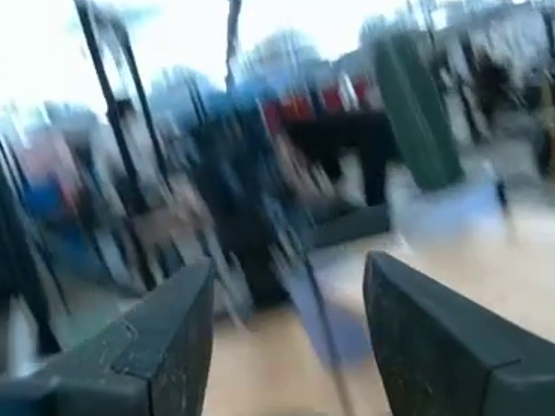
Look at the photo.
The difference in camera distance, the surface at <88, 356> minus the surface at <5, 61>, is -71.4 inches.
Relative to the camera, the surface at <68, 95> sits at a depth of 77.2 inches.
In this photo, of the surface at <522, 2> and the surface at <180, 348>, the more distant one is the surface at <522, 2>.
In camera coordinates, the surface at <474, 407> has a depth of 2.7 inches.
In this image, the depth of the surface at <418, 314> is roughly 3.2 inches.
